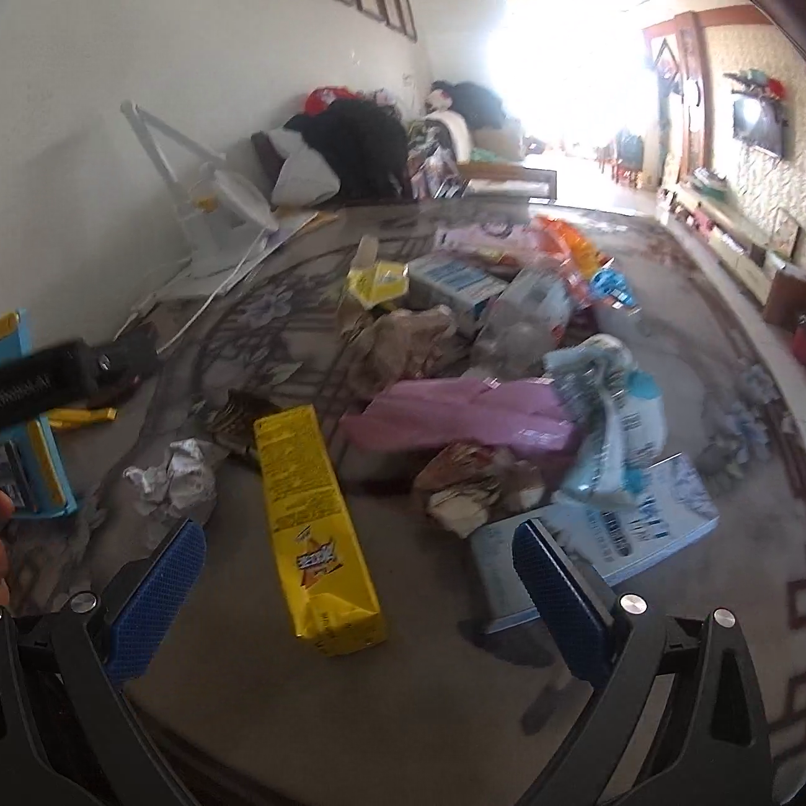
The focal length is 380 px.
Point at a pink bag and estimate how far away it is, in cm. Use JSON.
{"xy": [460, 418], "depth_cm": 19.4}
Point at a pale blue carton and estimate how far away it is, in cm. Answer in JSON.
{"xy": [615, 527], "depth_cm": 15.4}
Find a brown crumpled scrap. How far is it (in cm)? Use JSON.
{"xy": [473, 484], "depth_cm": 18.2}
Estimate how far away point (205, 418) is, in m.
0.325
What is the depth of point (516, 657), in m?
0.155
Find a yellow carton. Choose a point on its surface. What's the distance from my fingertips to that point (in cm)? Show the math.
Where the fingertips would meet: pixel (362, 524), depth: about 12.9 cm
Yellow carton: pixel (314, 522), depth: about 16.7 cm
Forward = object depth - fingertip depth = 16.7 - 12.9 = 3.8 cm
Right of the fingertips: about -2.1 cm
Down from the fingertips: about 1.1 cm
Distance = sqrt(forward^2 + right^2 + down^2) = sqrt(3.8^2 + (-2.1)^2 + 1.1^2) = 4.5 cm
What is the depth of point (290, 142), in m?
0.705
